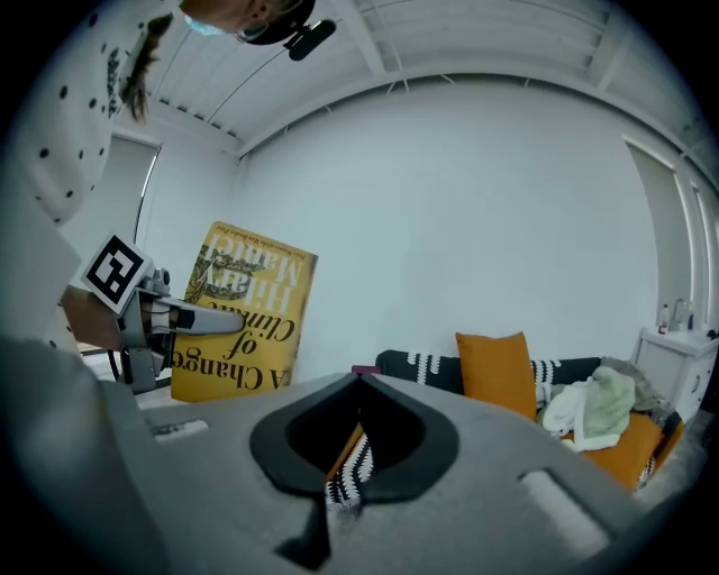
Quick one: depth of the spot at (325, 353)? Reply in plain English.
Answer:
Maybe 112.9 centimetres.
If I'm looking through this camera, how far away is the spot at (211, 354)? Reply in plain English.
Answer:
I'd say 20.2 centimetres.
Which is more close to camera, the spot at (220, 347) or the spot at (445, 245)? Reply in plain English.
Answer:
It looks like the spot at (220, 347) is nearer.
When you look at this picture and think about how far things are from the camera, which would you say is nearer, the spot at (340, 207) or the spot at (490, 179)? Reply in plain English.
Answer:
Pretty sure it's the spot at (490, 179).
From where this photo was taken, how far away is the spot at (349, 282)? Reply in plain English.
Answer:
About 105.6 centimetres.
